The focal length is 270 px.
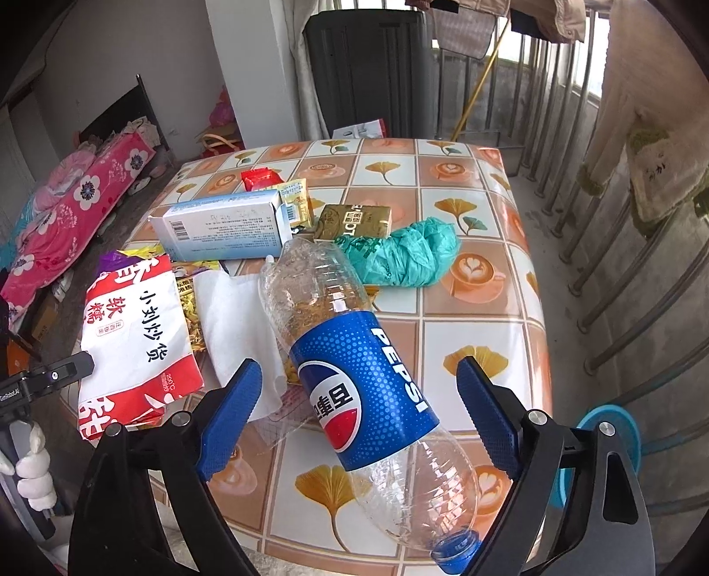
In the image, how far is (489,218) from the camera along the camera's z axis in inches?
12.10

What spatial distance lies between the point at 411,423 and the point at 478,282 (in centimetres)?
17.6

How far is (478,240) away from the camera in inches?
11.33

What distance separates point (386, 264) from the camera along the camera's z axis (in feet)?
0.73

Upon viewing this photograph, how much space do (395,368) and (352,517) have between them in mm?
123

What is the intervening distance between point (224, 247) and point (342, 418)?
0.23m

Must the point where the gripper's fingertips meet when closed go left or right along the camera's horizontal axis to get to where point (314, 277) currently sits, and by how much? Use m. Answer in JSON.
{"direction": "left", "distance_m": 0.030}

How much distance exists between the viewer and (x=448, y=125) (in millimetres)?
1441

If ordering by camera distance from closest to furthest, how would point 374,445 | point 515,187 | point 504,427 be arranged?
point 504,427, point 374,445, point 515,187

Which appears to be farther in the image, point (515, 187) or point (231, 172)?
point (515, 187)

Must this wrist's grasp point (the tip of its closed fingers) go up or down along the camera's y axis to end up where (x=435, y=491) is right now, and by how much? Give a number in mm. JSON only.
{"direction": "down", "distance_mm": 66}

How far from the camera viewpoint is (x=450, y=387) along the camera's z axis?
19.8 cm

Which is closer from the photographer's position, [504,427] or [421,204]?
[504,427]

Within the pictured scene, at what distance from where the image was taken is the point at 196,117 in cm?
153.4

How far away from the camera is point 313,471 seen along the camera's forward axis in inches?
6.61

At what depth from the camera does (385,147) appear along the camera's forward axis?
442 millimetres

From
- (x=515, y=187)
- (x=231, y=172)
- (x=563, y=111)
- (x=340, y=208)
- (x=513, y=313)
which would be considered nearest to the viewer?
(x=513, y=313)

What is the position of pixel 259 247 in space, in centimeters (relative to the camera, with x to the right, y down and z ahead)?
(-10.8, -4.5, 27.1)

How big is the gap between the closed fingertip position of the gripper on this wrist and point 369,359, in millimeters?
10

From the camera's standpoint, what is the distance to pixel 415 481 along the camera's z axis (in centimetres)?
10.9

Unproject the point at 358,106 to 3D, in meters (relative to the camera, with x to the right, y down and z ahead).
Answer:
(-0.017, -0.760, 0.942)

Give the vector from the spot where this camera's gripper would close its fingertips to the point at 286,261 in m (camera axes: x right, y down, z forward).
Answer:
(-0.051, -0.055, 0.044)

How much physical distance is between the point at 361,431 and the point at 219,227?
235 millimetres

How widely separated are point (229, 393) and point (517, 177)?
5.268ft

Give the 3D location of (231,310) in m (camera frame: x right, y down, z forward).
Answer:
(-0.111, 0.017, 0.211)

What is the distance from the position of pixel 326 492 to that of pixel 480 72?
1.85 meters

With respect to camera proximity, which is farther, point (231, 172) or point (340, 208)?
point (231, 172)
